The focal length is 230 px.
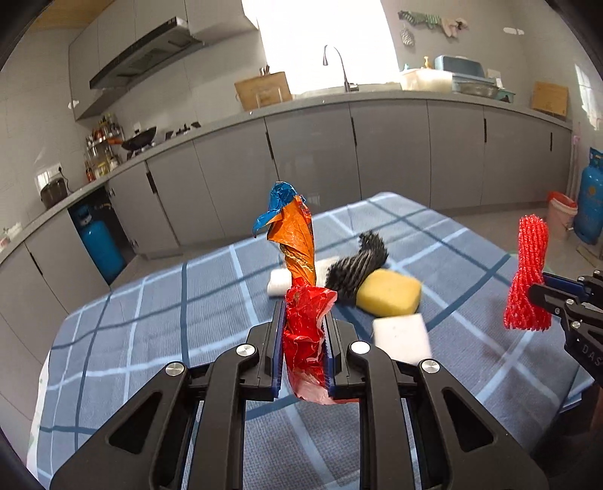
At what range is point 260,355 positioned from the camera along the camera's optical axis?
76 mm

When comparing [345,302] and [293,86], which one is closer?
[345,302]

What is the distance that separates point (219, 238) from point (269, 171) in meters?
0.558

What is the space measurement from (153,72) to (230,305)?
6.978ft

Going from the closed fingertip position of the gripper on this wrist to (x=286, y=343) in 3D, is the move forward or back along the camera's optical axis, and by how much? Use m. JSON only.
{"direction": "back", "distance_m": 0.037}

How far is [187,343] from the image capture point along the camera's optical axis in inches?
10.41

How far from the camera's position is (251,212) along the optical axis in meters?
1.331

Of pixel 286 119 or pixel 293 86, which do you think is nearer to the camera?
pixel 286 119

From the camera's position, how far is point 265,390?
0.203ft

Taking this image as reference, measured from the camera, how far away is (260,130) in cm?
106.3

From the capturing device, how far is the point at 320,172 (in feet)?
3.845

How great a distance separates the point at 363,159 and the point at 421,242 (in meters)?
0.893

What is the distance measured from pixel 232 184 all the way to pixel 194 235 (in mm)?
471

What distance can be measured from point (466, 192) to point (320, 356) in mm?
1502

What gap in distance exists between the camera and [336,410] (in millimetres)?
169

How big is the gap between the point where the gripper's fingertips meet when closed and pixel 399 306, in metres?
0.144

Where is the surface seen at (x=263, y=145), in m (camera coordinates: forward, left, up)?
(1.108, 0.180, 0.521)

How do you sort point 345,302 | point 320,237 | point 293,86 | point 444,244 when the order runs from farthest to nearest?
point 293,86, point 320,237, point 444,244, point 345,302

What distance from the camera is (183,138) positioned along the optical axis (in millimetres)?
1085

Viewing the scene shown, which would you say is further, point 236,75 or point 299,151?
point 236,75

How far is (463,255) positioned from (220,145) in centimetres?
119.7

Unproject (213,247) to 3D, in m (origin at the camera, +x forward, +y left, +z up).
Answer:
(1.497, 0.575, -0.003)

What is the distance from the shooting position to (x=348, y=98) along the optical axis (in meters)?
0.934

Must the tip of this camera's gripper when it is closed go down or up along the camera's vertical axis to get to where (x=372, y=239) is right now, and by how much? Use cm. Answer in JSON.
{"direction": "up", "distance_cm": 4.6}

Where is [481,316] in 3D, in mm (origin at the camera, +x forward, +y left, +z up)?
(204, -216, -81)

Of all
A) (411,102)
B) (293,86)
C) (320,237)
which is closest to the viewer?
(320,237)

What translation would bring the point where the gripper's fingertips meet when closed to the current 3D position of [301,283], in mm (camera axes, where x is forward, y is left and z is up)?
(11, -2, 13)
